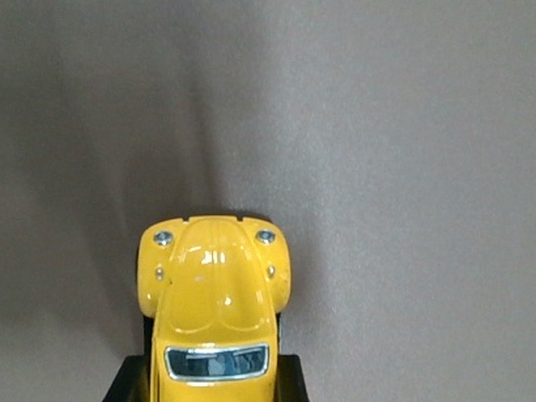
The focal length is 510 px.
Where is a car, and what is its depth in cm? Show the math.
Location: (212, 272)
Edges: (149, 360), (277, 360)
Span in pixels = 277 - 149 = 128 px
Physical span: about 3.6 cm
Depth = focal length * physical span / span in pixels = 510 * 3.6 / 128 = 14.3 cm
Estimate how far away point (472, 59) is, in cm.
16.5
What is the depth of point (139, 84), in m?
0.16
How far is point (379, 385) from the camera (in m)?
0.18
